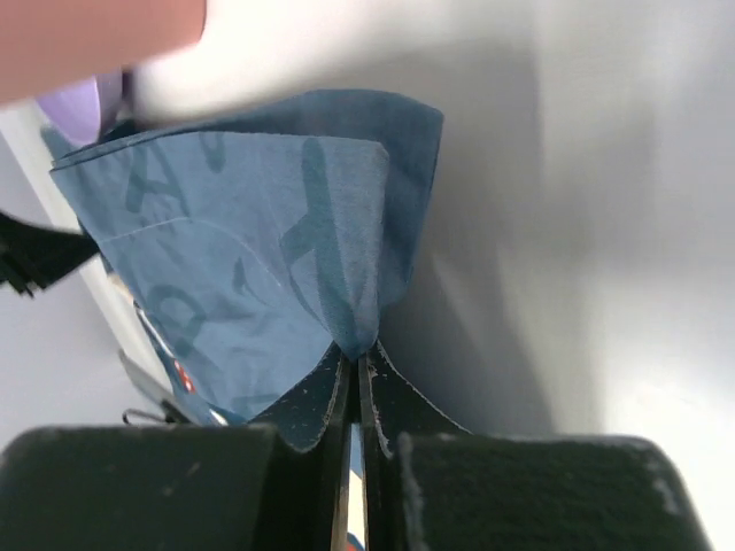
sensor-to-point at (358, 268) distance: 0.135 m
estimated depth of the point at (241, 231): 0.229 m
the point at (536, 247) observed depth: 0.141 m
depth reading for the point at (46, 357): 0.797 m
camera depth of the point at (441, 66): 0.135 m
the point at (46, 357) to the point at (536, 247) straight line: 0.921 m
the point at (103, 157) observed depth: 0.269 m
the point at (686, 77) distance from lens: 0.098 m
